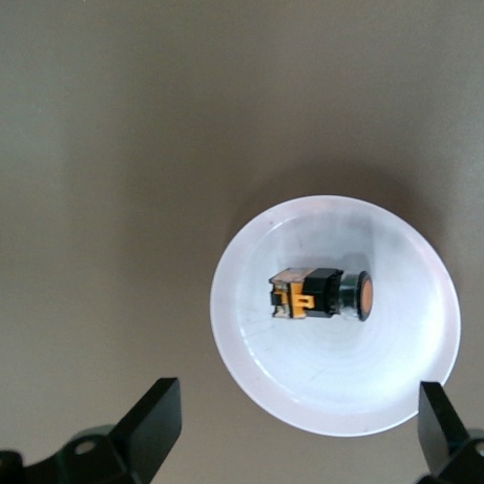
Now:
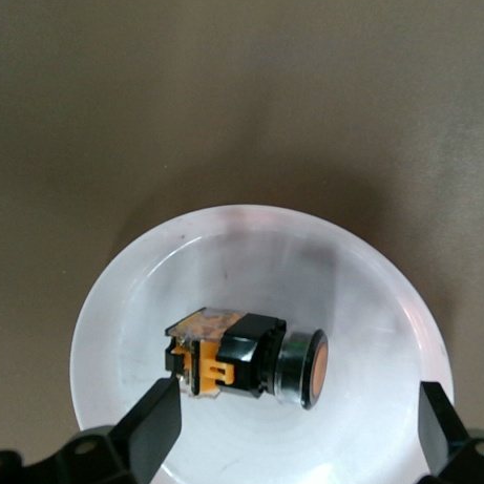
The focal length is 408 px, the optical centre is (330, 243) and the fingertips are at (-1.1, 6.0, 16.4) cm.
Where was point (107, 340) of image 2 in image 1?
[230, 296]
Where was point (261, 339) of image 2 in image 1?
[327, 279]
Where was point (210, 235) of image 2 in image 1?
[288, 220]
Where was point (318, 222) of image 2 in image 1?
[358, 202]
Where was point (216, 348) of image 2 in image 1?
[301, 287]
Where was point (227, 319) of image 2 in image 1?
[305, 272]
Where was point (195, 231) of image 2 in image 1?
[279, 218]
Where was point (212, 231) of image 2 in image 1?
[289, 217]
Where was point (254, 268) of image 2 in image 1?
[319, 238]
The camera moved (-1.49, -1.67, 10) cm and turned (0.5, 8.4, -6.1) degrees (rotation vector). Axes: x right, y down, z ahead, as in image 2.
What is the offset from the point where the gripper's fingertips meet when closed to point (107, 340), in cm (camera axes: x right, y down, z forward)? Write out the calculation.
Same point in image 1: (230, 296)
Lens distortion: small
Without the rotation = (230, 296) rotated by (-0.5, -8.4, 6.1) degrees = (158, 288)
Disparity in y = 288 - 340 = -52 px
Pixels from centre = 288 - 243 = 45 px
Depth = (focal length · move down - pixels from centre · move ahead) / disparity = (408 · (-1.67) - 45 · 10) / (-52) = (-681.36 - 450) / (-52) = -1131.36 / (-52) = 21.8 cm
Right of the camera = (x - centre x) · depth / focal length = (107 - 330) · 21.8 / 408 = -11.9 cm
Down from the camera = (y - centre y) · depth / focal length = (340 - 243) · 21.8 / 408 = 5.2 cm
Offset = (right, down, depth) - fingertips = (-11.9, 5.2, 21.8) - (-1.1, 6.0, 16.4) = (-10.8, -0.8, 5.4) cm
Between the fingers? no
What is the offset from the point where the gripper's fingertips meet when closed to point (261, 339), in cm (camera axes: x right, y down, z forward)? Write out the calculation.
Same point in image 1: (327, 279)
Lens distortion: small
Without the rotation = (327, 279) rotated by (-0.5, -8.4, 6.1) degrees = (263, 279)
Disparity in y = 279 - 339 = -60 px
Pixels from centre = 279 - 243 = 36 px
Depth = (focal length · move down - pixels from centre · move ahead) / disparity = (408 · (-1.67) - 36 · 10) / (-60) = (-681.36 - 360) / (-60) = -1041.36 / (-60) = 17.4 cm
Right of the camera = (x - centre x) · depth / focal length = (261 - 330) · 17.4 / 408 = -2.9 cm
Down from the camera = (y - centre y) · depth / focal length = (339 - 243) · 17.4 / 408 = 4.1 cm
Offset = (right, down, depth) - fingertips = (-2.9, 4.1, 17.4) - (-1.1, 6.0, 16.4) = (-1.8, -1.9, 1.0) cm
Between the fingers? maybe
